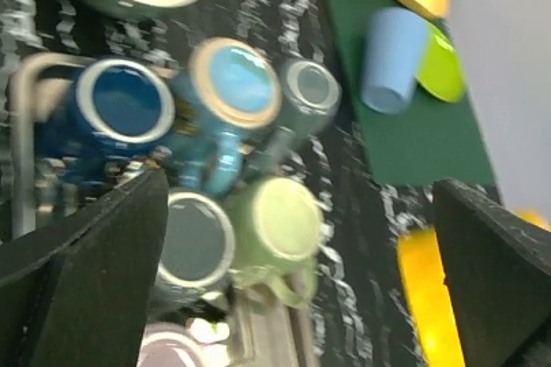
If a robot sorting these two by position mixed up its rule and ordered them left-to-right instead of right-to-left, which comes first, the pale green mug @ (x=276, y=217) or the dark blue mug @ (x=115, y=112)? the dark blue mug
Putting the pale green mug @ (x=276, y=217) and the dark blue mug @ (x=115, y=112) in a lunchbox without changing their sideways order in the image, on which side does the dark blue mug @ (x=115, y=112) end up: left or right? left
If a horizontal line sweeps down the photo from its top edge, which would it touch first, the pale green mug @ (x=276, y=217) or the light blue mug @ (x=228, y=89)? the light blue mug
